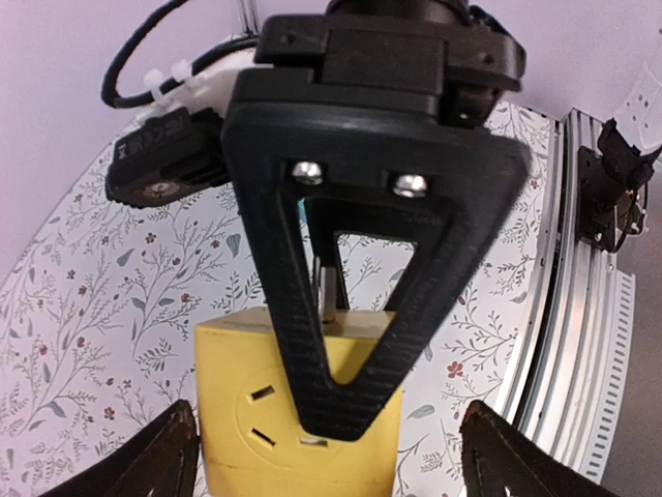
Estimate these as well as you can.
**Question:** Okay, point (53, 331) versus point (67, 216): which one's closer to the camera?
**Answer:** point (53, 331)

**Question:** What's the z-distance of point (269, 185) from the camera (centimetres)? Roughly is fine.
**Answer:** 7

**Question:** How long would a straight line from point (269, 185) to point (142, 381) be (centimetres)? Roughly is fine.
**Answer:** 39

